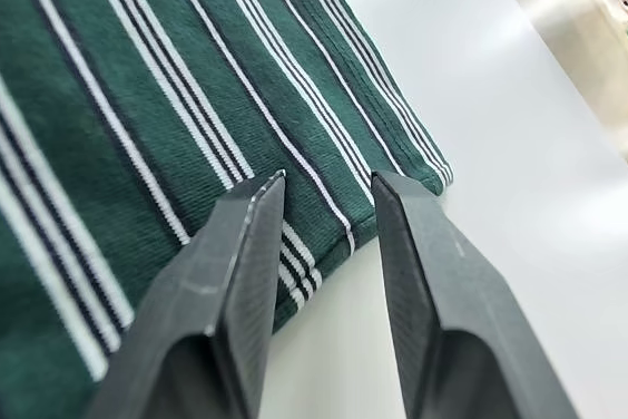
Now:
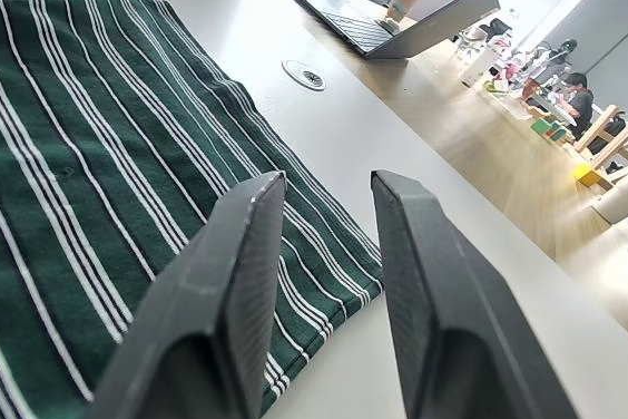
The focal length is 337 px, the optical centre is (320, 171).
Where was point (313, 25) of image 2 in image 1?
out of view
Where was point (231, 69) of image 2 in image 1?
out of view
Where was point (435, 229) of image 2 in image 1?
on the gripper
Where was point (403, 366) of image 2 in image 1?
on the gripper
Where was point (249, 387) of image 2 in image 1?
on the gripper
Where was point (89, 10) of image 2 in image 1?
out of view
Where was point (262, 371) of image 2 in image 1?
on the gripper
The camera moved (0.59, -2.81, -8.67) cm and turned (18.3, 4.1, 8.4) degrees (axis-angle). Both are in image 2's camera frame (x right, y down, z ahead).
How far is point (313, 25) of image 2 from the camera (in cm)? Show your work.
In image 1: out of view, so can't triangulate
Depth ≈ 58.9 cm
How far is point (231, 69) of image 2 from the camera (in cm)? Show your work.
In image 1: out of view, so can't triangulate
Depth ≈ 32.5 cm
